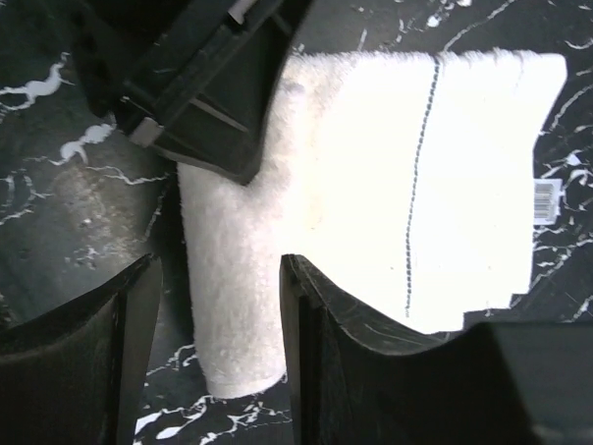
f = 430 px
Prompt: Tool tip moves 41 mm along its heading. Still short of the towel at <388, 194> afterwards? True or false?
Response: True.

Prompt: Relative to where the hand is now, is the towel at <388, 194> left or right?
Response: Right.

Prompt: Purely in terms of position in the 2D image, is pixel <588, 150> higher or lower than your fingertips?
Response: Higher.

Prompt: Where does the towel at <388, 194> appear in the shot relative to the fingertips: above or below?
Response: Above.

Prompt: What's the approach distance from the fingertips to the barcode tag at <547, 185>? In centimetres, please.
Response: Approx. 10.0 cm.

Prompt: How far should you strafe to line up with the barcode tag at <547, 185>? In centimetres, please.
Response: 20.4 cm right.

